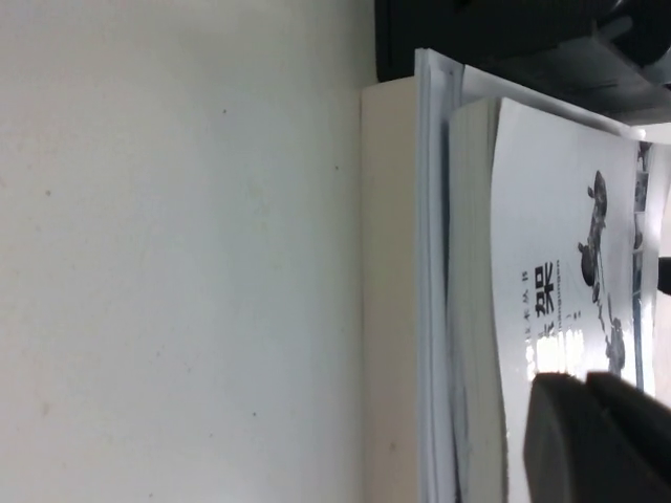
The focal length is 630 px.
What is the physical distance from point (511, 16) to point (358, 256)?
0.377 feet

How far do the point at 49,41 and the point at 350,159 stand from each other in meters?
0.137

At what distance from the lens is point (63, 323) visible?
17.9 centimetres

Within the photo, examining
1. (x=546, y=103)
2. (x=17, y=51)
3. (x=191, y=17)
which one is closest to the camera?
(x=17, y=51)

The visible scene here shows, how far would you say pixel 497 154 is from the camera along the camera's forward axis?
0.243 metres

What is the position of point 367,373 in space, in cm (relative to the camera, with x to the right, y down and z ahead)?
(1.6, 5.0, 27.9)

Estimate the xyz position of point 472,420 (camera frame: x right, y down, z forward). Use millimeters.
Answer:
(54, 62, 245)

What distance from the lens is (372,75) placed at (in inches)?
11.52

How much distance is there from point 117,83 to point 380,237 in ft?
0.413

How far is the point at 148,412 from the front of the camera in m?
0.195

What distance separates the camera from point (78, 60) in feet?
0.592

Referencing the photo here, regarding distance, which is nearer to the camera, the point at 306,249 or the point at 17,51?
the point at 17,51

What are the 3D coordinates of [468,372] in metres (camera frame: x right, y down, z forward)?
(0.053, 0.044, 0.245)

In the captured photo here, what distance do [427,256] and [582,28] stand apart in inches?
4.04

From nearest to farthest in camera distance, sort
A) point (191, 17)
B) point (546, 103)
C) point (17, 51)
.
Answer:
point (17, 51) → point (191, 17) → point (546, 103)

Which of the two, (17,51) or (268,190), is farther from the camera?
(268,190)

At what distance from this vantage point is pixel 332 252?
26.7 centimetres

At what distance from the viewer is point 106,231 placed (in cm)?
18.8

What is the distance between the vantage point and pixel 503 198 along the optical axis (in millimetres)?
248

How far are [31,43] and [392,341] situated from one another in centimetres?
17.1

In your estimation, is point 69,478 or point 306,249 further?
point 306,249

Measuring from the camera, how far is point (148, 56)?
0.652ft

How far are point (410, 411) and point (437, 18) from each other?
167 millimetres
